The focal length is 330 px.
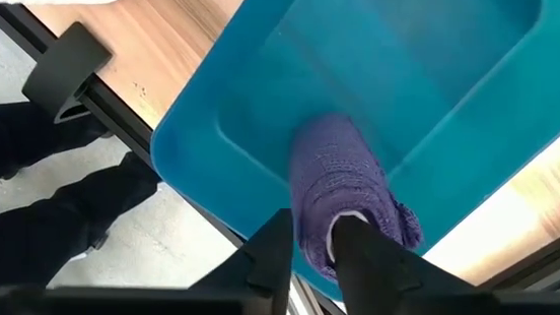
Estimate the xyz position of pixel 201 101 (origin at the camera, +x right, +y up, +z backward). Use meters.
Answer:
(-0.040, 0.029, -0.170)

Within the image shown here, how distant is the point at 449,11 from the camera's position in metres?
0.174

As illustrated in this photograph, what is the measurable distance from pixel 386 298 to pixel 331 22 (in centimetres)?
15.4

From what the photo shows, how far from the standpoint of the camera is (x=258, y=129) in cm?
20.3

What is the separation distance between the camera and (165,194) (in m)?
1.129

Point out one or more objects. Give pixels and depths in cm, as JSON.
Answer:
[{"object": "teal tray", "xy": [443, 72], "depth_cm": 18.4}, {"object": "purple cylinder", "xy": [337, 179], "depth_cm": 11.5}]

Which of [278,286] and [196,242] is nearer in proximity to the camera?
[278,286]

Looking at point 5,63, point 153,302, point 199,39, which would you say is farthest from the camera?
point 5,63

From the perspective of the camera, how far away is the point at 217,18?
18.4cm

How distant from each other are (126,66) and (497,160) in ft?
0.661

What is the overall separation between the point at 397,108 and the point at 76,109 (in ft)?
0.666

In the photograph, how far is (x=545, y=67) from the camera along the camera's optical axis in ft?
0.507

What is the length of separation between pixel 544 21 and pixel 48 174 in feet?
4.581

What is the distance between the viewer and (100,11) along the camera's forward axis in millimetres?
187

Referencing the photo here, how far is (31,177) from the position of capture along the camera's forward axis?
1.182 metres

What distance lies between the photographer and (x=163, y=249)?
1205 millimetres

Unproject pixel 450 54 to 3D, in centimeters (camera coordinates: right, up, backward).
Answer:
(9.3, 5.6, -18.0)
